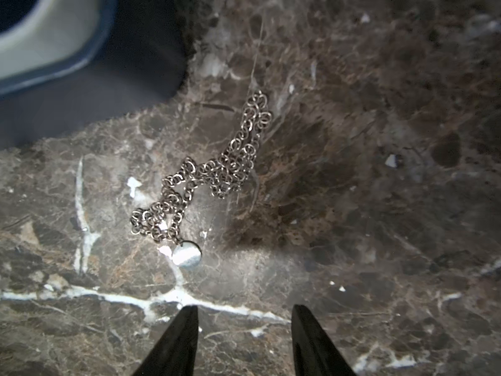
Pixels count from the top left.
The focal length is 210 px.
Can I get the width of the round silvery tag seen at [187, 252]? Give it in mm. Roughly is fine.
18
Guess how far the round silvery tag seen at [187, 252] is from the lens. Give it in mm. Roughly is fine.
133
